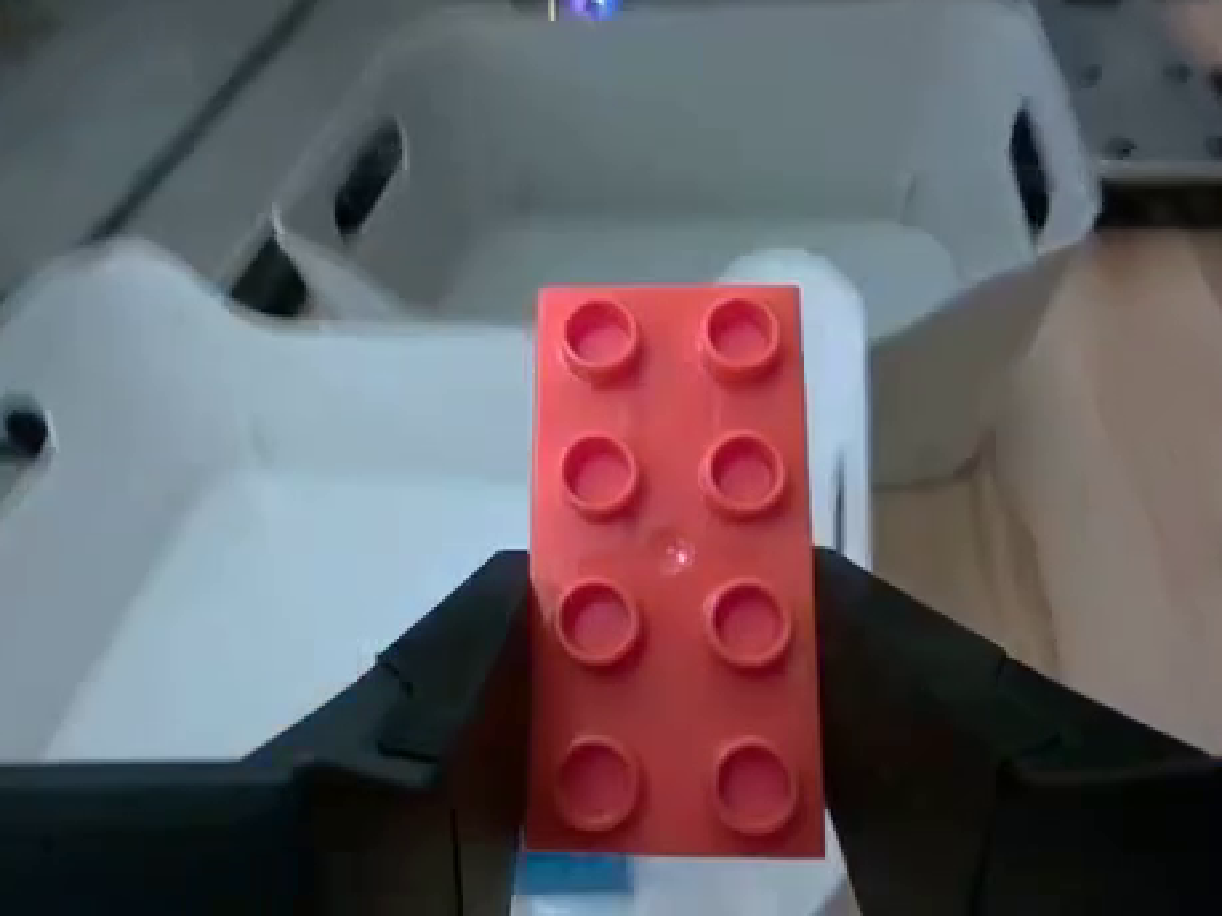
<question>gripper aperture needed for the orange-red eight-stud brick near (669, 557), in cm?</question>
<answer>approximately 3.0 cm</answer>
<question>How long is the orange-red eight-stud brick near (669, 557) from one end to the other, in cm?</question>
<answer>approximately 6.2 cm</answer>
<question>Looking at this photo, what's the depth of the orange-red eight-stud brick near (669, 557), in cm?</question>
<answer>approximately 9.4 cm</answer>
